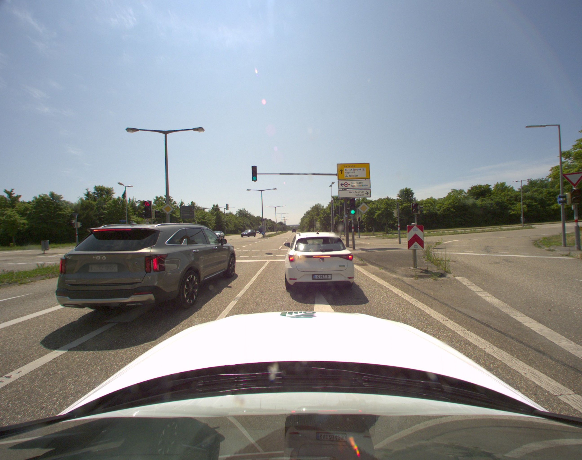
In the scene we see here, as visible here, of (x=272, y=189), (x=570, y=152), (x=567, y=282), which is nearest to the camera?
(x=567, y=282)

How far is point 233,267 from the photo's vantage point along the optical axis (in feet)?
24.3

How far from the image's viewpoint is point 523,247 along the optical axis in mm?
13208

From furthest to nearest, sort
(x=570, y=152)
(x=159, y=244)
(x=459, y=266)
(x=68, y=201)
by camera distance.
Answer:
(x=68, y=201) > (x=570, y=152) > (x=459, y=266) > (x=159, y=244)

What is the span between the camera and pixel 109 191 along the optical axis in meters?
54.2

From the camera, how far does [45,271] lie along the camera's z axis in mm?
7863

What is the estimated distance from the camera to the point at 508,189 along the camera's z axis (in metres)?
63.5

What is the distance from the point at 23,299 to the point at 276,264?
7060mm

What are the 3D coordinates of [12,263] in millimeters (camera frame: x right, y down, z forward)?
(-15930, 1908, 12280)

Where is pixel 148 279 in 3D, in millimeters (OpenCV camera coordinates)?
(-2374, 812, 3533)

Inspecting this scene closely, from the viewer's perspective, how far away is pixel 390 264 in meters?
7.97

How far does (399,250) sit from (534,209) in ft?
226

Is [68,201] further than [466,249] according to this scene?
Yes

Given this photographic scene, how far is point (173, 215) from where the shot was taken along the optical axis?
5374cm

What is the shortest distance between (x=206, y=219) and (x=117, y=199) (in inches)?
831

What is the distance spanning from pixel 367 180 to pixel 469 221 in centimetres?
5475

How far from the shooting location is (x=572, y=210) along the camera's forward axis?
5750 centimetres

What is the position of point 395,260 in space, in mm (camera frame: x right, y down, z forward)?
(3988, 1265, 8665)

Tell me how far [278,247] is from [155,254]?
14.5 m

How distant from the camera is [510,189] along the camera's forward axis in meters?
64.3

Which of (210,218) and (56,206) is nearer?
(56,206)

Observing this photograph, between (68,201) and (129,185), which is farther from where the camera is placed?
(68,201)

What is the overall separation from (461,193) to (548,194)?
2341cm
